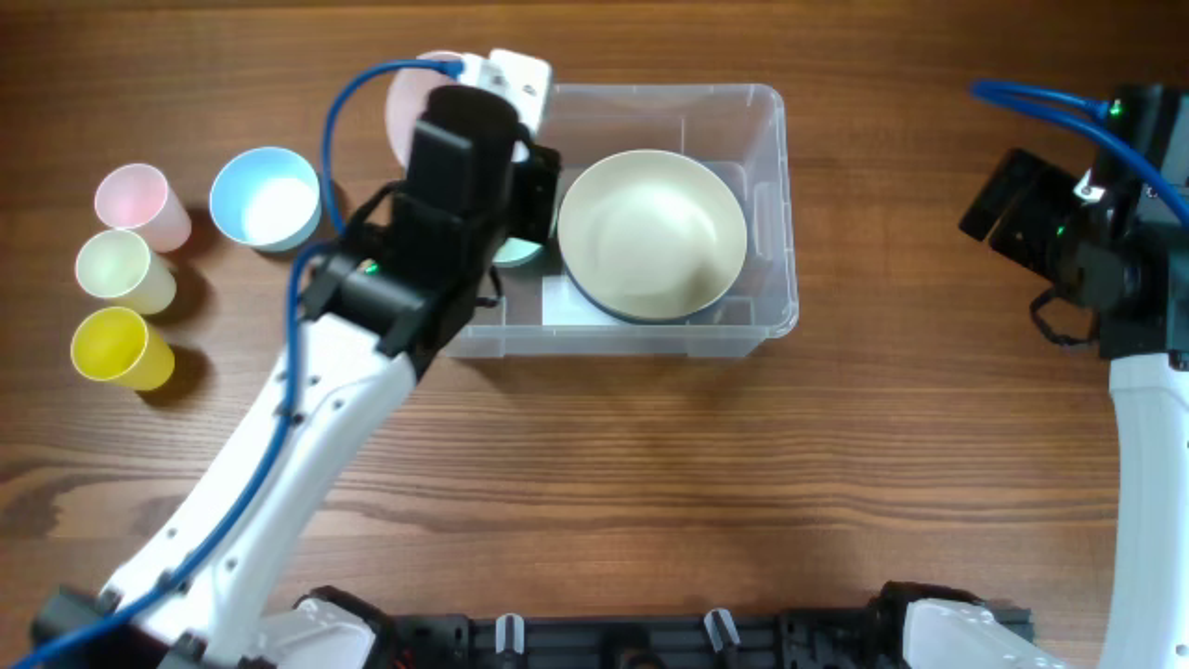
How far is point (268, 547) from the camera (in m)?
0.42
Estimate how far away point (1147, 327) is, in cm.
40.8
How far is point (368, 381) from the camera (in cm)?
45.1
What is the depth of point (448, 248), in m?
0.51
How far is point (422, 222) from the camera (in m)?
0.50
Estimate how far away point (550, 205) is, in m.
0.62
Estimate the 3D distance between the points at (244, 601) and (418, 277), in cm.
18.8
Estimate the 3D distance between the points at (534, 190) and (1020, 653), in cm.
45.2
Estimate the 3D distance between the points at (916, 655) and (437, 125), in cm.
53.0
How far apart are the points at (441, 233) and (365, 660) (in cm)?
37.5
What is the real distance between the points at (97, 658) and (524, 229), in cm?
37.7
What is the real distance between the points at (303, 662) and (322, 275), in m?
0.27
